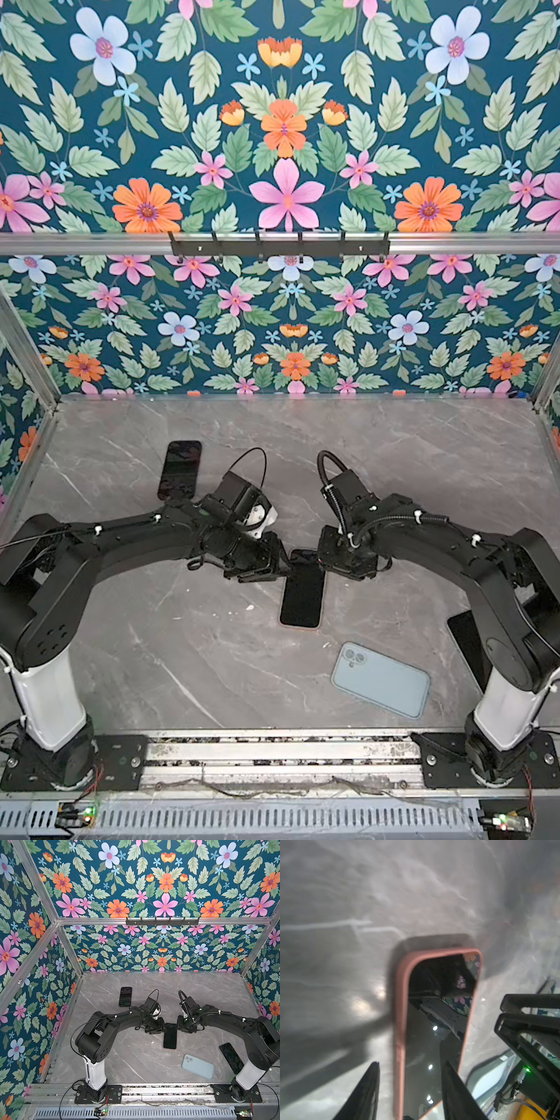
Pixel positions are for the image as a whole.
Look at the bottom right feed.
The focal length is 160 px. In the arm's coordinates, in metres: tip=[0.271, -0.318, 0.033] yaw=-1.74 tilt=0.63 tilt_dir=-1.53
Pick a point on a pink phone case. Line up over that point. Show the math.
Pink phone case: pixel (399, 1034)
Spot straight below the gripper: (396, 1054)
Error right in the picture ≈ 0.004 m
Error up in the picture ≈ 0.015 m
Picture right, in the arm's axes = (cos(yaw), sin(yaw)) = (cos(-1.74), sin(-1.74)) = (-0.168, -0.986)
Picture up, in the arm's axes = (-sin(yaw), cos(yaw)) = (0.986, -0.168)
Move = error right × picture right + error up × picture up = 0.004 × (-0.168, -0.986) + 0.015 × (0.986, -0.168) = (0.014, -0.006) m
New position = tip + move = (0.271, -0.318) + (0.014, -0.006) = (0.285, -0.324) m
Distance to move = √(0.014² + (-0.006)²) = 0.015 m
Lined up already (within 0.02 m)? 0.015 < 0.02, so yes
